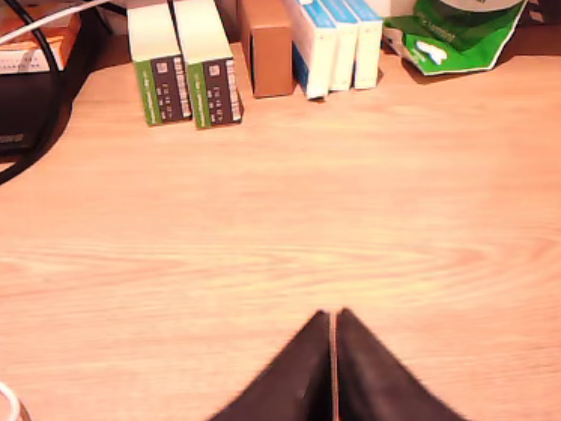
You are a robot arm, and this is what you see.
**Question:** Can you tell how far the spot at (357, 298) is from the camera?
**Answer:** Approx. 31.9 centimetres

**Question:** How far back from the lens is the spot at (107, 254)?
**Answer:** Approx. 36.2 centimetres

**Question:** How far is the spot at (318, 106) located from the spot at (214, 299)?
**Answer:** Approx. 20.6 centimetres

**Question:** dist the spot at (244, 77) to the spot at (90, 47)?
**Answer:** Approx. 13.9 centimetres

